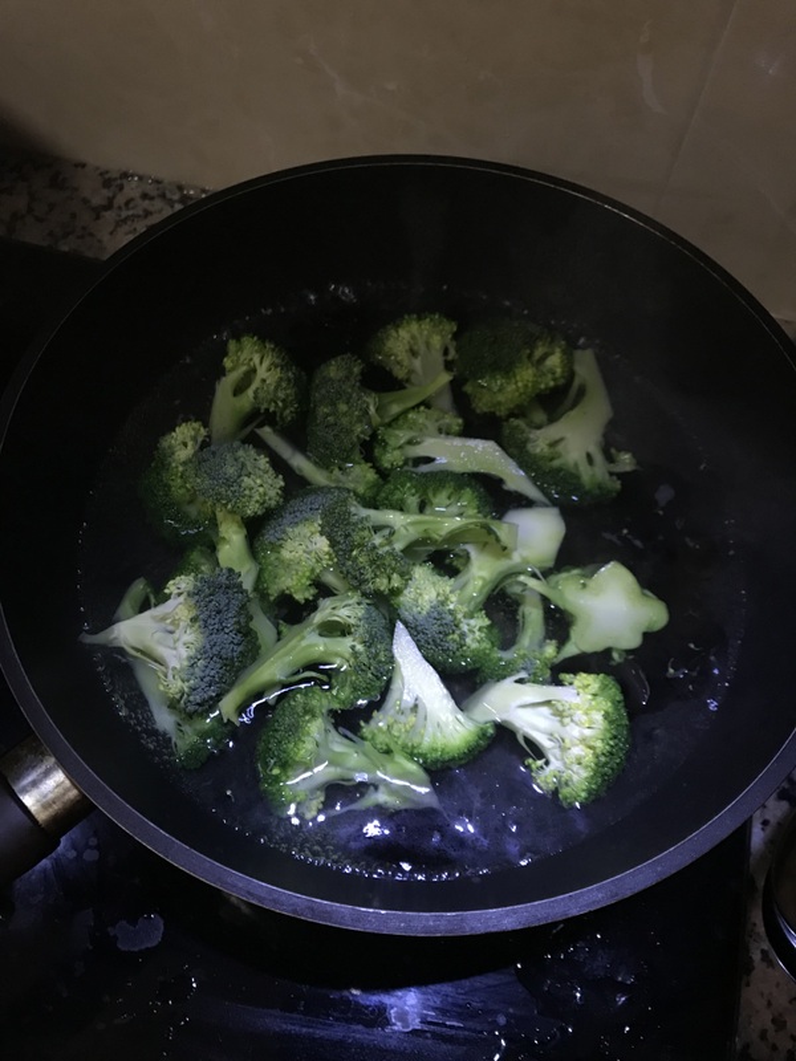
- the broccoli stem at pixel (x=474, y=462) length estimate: 55mm.
